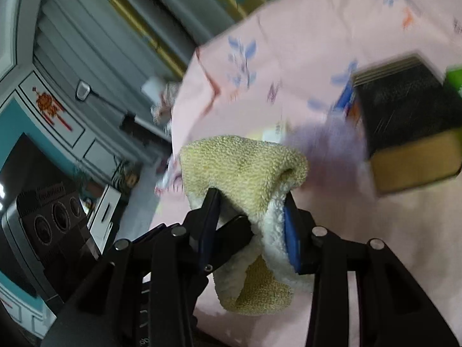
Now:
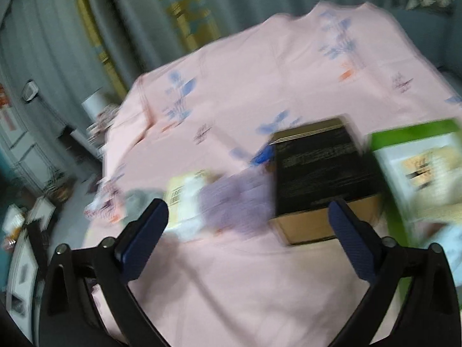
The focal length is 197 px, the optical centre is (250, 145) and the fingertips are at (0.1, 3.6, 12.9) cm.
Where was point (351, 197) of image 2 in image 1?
[447, 127]
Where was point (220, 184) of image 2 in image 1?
[305, 133]
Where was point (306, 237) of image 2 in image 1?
[397, 183]
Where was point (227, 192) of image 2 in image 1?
[313, 139]
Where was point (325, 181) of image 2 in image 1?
[417, 113]
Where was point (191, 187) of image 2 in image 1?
[273, 138]
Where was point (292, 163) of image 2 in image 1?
[381, 101]
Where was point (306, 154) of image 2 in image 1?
[391, 91]
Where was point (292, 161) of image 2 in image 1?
[380, 99]
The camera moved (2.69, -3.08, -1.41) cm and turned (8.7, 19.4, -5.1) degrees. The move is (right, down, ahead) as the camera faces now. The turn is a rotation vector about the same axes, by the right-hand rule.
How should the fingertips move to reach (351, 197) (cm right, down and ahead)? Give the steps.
Match in image 1: (447, 127)
Lens distortion: too large to triangulate
Depth by eye ≈ 17.4 cm
Right of the camera ≈ 10.1 cm
Down from the camera ≈ 5.2 cm
Offset = (right, down, depth) - fingertips = (10.1, 5.2, 17.4) - (0.1, 3.6, 12.9) = (10.0, 1.6, 4.5) cm
Between the fingers? no
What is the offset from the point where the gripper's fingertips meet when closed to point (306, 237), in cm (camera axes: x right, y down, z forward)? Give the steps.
Match in image 1: (397, 183)
Lens distortion: noticeable, but triangulation still works here
With the camera's turn undone = (397, 183) rotated by (-8.7, -19.4, 5.1) degrees = (311, 215)
Parallax in y = 215 - 237 = -22 px
Pixels from centre = 215 - 145 = 70 px
Depth = (focal length × move down - pixels from centre × move ahead) / parallax = (197 × (-3.08) - 70 × (-1.41)) / (-22) = (-606.76 - (-98.7)) / (-22) = -508.06 / (-22) = 23.1 cm
Right of the camera ≈ 7.3 cm
Down from the camera ≈ 12.0 cm
Offset = (right, down, depth) - fingertips = (7.3, 12.0, 23.1) - (0.1, 3.6, 12.9) = (7.2, 8.4, 10.2) cm
Between the fingers? no
